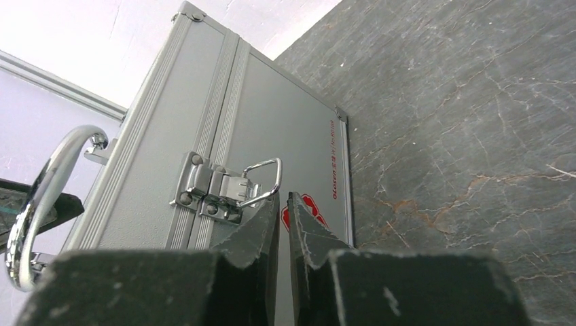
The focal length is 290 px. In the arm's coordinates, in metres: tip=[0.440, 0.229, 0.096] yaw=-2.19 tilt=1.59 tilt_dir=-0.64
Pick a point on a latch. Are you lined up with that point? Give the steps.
Latch: at (217, 190)
Where the gripper would land if it went straight down: (381, 244)
Error right in the image: about -0.015 m
Error up in the image: about -0.001 m
Image right, in the arm's axes = (cos(yaw), sin(yaw)) = (cos(-2.19), sin(-2.19)) = (-0.580, -0.814)
Image up, in the arm's axes = (-sin(yaw), cos(yaw)) = (0.814, -0.580)
Move = error right * image right + error up * image up = -0.015 * (-0.580, -0.814) + (-0.001) * (0.814, -0.580) = (0.008, 0.013) m
Target = tip + move = (0.440, 0.229) + (0.008, 0.013) = (0.448, 0.242) m
Length of the move = sqrt(0.008^2 + 0.013^2) = 0.015 m
Lined up (within 0.02 m)? 0.015 < 0.02, so yes
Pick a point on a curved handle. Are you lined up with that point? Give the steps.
Curved handle: at (51, 181)
Where the gripper would land if it went straight down: (381, 244)
Error right in the image: about -0.070 m
Error up in the image: about 0.003 m
Image right, in the arm's axes = (cos(yaw), sin(yaw)) = (cos(-2.19), sin(-2.19)) = (-0.580, -0.814)
Image up, in the arm's axes = (-sin(yaw), cos(yaw)) = (0.814, -0.580)
Move = error right * image right + error up * image up = -0.070 * (-0.580, -0.814) + 0.003 * (0.814, -0.580) = (0.043, 0.055) m
Target = tip + move = (0.440, 0.229) + (0.043, 0.055) = (0.483, 0.284) m
Length of the move = sqrt(0.043^2 + 0.055^2) = 0.070 m
Lined up (within 0.02 m)? 0.070 >= 0.02, so no
